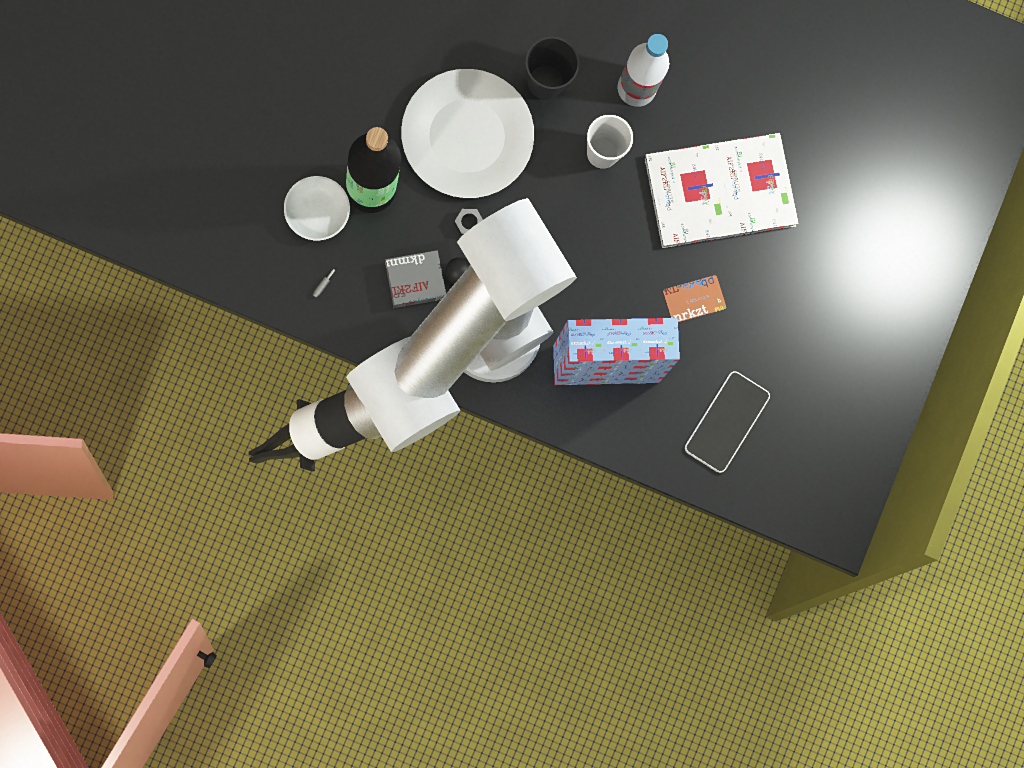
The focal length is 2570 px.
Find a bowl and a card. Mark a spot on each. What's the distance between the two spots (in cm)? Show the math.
Bowl: pixel (316, 208), depth ~ 385.8 cm
Card: pixel (694, 298), depth ~ 388.8 cm
Difference in the image plane ~ 58.6 cm
Depth difference = 388.8 - 385.8 = 3.0 cm
Distance = sqrt(difference in the image plane**2 + depth difference**2) = sqrt(58.6**2 + 3.0**2) = 58.7 cm
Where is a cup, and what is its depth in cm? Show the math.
Pixel: (608, 140)
Opposite edges: (610, 115), (610, 166)
Apparent size = 166 - 115 = 51 px
Real size ~ 8.0 cm
Depth = focal length * real size / apparent size = 2570 * 8.0 / 51 = 403.1 cm
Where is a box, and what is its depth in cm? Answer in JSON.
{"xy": [615, 351], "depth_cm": 364.9}
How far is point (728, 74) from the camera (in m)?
3.95
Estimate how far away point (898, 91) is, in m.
3.97
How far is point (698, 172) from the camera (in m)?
3.90
